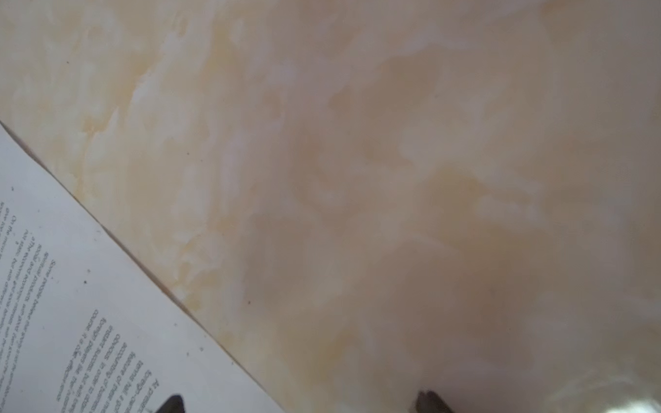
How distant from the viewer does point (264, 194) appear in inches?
4.51

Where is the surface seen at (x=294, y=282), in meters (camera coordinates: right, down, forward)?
(-0.013, 0.025, 0.110)

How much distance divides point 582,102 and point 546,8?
0.024 metres

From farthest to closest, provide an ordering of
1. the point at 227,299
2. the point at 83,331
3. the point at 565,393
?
the point at 83,331 → the point at 227,299 → the point at 565,393

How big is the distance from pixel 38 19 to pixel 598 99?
0.231m

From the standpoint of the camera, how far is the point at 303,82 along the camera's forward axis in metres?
0.110

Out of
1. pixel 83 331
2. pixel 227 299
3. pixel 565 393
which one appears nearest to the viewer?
pixel 565 393

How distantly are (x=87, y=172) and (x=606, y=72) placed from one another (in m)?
0.188

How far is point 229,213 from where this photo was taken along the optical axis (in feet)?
0.390

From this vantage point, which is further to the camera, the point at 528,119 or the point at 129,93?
the point at 129,93

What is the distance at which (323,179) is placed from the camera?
108 mm

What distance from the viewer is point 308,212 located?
10.9 cm

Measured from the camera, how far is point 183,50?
0.126m

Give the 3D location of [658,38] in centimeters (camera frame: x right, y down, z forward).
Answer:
(7.3, -3.5, 8.3)

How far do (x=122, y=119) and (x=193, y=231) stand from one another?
59 millimetres

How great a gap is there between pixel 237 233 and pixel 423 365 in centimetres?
7.4

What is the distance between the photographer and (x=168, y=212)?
12.8 cm

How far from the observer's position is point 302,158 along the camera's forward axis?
0.360ft

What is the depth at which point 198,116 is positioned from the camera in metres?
0.124

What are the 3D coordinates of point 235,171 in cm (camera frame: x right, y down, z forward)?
(-3.5, -1.2, 11.8)

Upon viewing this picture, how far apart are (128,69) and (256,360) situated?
125 millimetres

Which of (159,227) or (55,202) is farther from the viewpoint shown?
(55,202)

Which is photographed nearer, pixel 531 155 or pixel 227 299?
pixel 531 155
